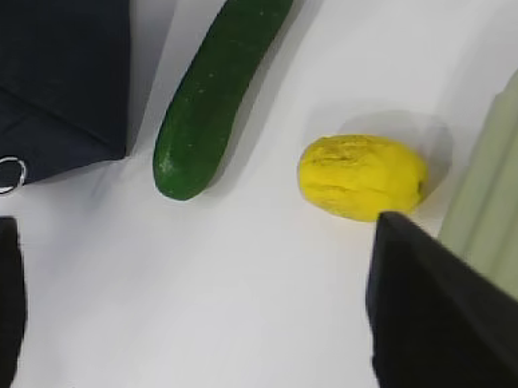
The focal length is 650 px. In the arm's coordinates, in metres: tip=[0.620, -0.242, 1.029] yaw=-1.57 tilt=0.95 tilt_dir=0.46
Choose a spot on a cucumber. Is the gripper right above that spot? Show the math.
Cucumber: pixel (225, 72)
Where the gripper would land: (457, 340)
Error right in the picture: about -0.108 m
Error up in the picture: about 0.163 m
Picture right, in the arm's axes = (cos(yaw), sin(yaw)) = (cos(-1.57), sin(-1.57)) = (0.001, -1.000)
Picture up, in the arm's axes = (-sin(yaw), cos(yaw)) = (1.000, 0.001)
Move = error right * picture right + error up * picture up = -0.108 * (0.001, -1.000) + 0.163 * (1.000, 0.001) = (0.163, 0.108) m
Target = tip + move = (0.620, -0.242) + (0.163, 0.108) = (0.783, -0.134) m
Distance to move = sqrt(0.163^2 + 0.108^2) = 0.196 m
Lined up (within 0.02 m)? 0.196 >= 0.02, so no
